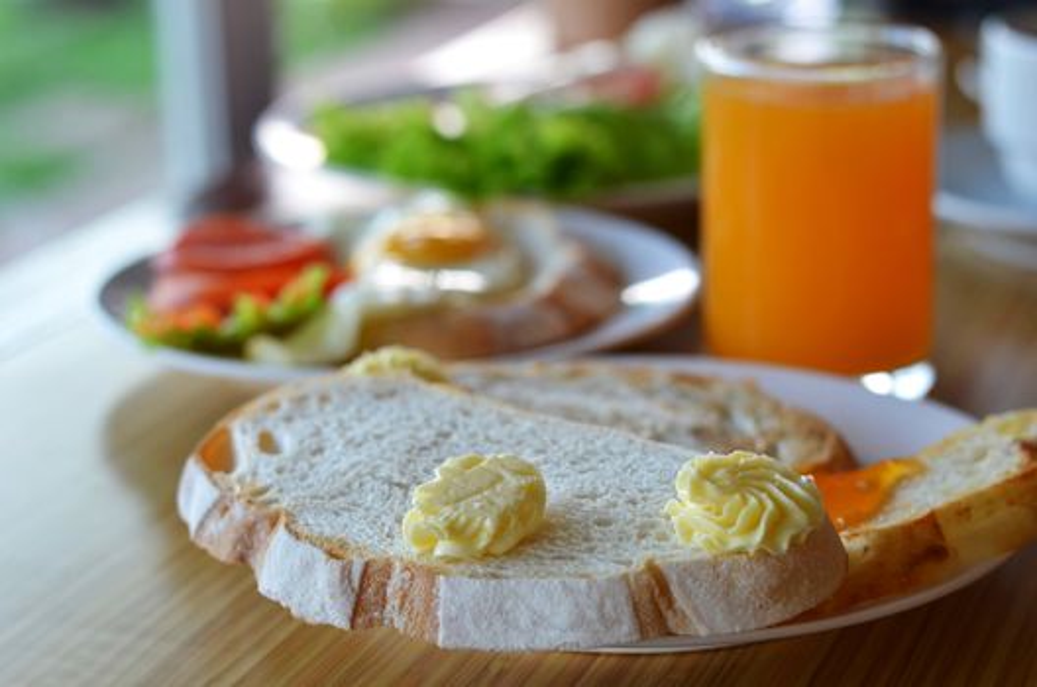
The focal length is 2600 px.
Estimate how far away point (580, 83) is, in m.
1.046
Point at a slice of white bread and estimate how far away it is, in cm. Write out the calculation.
Location: (521, 599)
Edges: (185, 470), (833, 587)
Span in the image = √((833 - 185)² + (587 - 470)²) = 658 px
Real span ≈ 14.8 cm
Depth = focal length · real span / span in the image = 2600 · 14.8 / 658 = 58.5 cm
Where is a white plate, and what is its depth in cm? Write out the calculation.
Location: (603, 232)
Edges: (120, 338), (698, 273)
Span in the image = √((698 - 120)² + (338 - 273)²) = 582 px
Real span ≈ 17.8 cm
Depth = focal length · real span / span in the image = 2600 · 17.8 / 582 = 79.5 cm
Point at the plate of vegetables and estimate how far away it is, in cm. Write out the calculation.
Location: (397, 291)
Edges: (103, 303), (698, 267)
Span in the image = √((698 - 103)² + (303 - 267)²) = 596 px
Real span ≈ 18.0 cm
Depth = focal length · real span / span in the image = 2600 · 18.0 / 596 = 78.5 cm
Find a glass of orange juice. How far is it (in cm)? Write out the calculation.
Location: (819, 195)
Edges: (819, 30), (823, 368)
Span in the image = √((823 - 819)² + (368 - 30)²) = 338 px
Real span ≈ 9.5 cm
Depth = focal length · real span / span in the image = 2600 · 9.5 / 338 = 73.1 cm
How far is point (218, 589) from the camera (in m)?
0.627
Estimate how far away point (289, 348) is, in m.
0.741
